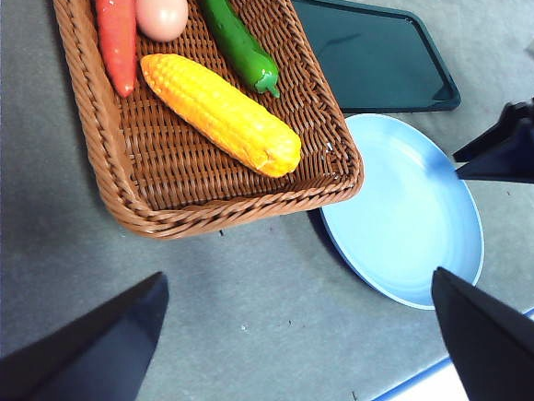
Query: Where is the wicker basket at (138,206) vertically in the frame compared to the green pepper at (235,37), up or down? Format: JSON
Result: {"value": "down"}
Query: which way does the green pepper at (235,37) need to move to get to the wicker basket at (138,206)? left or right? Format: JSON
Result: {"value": "left"}
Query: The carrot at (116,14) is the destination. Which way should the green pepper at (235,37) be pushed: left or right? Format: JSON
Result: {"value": "left"}
